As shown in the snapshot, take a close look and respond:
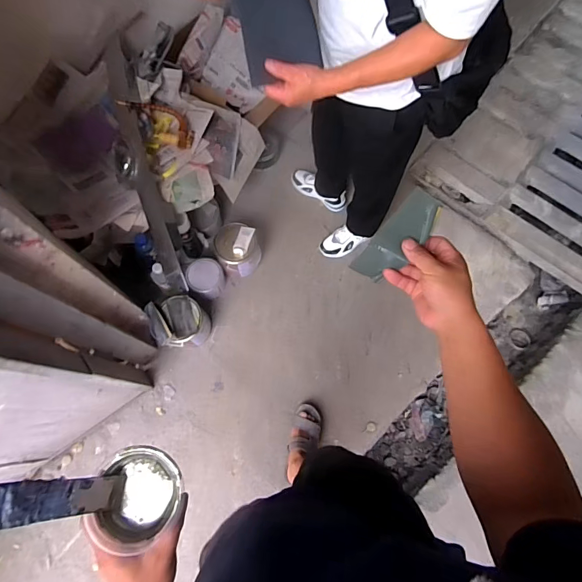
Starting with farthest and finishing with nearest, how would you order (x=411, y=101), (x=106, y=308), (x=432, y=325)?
(x=106, y=308) → (x=411, y=101) → (x=432, y=325)

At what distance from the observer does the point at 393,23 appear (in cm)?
68.8

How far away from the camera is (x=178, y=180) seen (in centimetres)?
124.3

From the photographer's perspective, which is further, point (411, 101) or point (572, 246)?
point (572, 246)

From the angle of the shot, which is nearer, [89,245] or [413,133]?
[413,133]

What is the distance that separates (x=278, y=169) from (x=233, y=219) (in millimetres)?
308

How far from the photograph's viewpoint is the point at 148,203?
4.003 ft

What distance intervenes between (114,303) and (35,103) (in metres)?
0.726

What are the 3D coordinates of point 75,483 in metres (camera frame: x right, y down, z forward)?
(-0.196, 0.176, 0.358)

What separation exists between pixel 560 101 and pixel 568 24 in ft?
2.056

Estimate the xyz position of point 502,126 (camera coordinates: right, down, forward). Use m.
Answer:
(0.972, -0.757, 1.807)

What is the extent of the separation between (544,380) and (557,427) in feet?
0.553

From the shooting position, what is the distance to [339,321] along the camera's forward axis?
4.996 feet

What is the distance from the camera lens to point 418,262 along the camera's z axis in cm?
48.2

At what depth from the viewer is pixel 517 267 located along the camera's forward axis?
1.601 metres

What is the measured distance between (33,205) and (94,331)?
420mm

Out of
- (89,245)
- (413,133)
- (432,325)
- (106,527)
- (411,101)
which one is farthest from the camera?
(89,245)

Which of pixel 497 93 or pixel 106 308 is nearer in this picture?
pixel 106 308

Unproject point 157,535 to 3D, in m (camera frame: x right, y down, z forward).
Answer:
(-0.128, 0.234, 0.376)

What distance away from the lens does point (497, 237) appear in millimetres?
1688

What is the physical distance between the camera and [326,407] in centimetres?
142.3

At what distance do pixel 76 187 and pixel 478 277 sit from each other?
60.31 inches

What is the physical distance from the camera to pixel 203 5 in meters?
1.476
